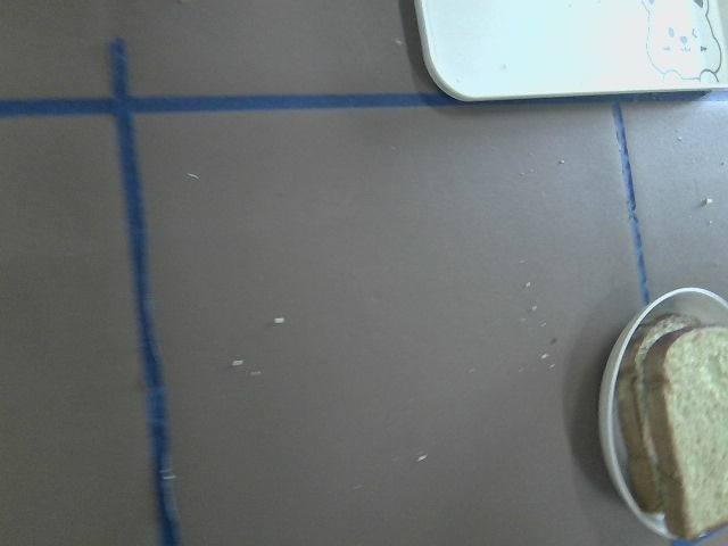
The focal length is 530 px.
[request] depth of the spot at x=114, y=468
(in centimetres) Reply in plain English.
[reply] It's roughly 29.8 cm from the lens.
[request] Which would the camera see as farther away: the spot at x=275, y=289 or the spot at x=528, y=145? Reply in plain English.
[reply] That's the spot at x=528, y=145.
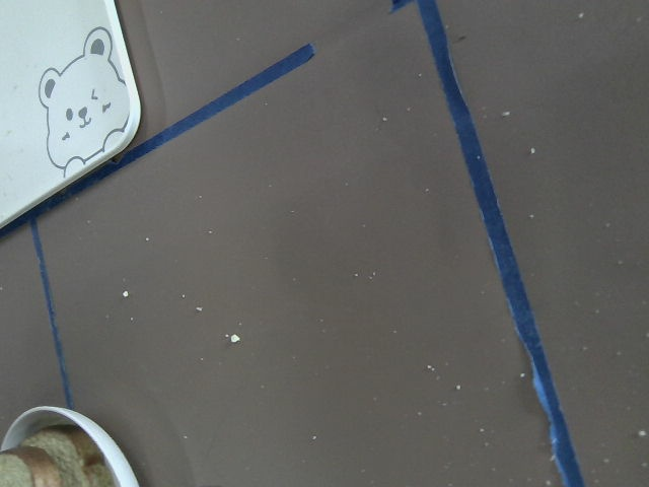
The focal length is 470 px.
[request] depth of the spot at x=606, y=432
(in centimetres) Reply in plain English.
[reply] It's roughly 22.4 cm from the lens.
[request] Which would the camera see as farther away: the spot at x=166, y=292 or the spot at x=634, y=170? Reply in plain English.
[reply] That's the spot at x=166, y=292.
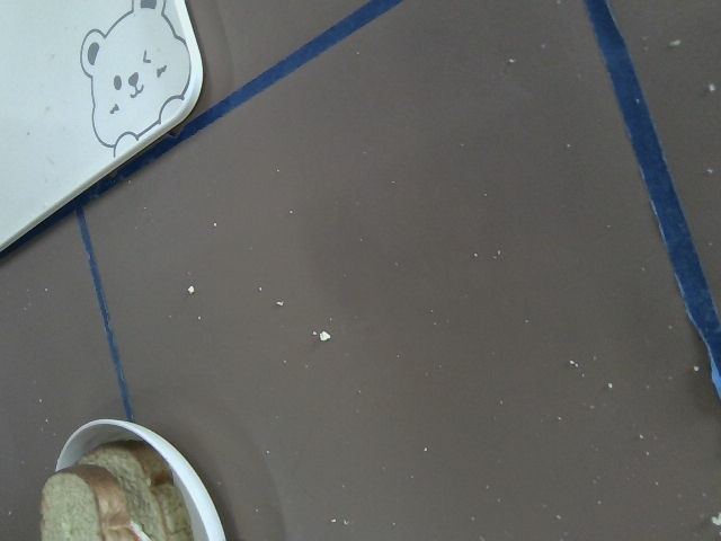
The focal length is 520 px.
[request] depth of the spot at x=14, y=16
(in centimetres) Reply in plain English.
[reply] It's roughly 45.7 cm from the lens.
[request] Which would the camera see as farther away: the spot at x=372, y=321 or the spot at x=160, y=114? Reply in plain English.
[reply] That's the spot at x=160, y=114.
